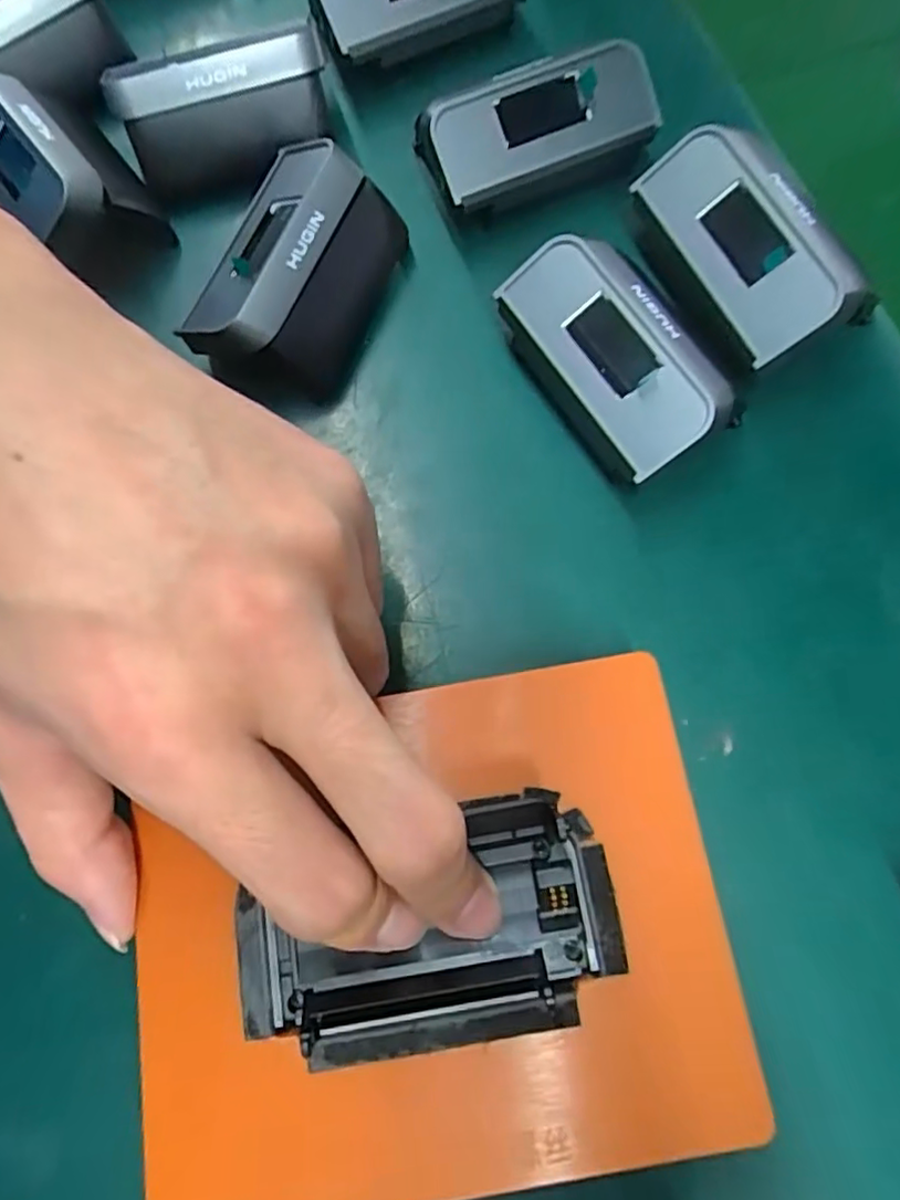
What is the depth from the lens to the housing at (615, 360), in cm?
19.3
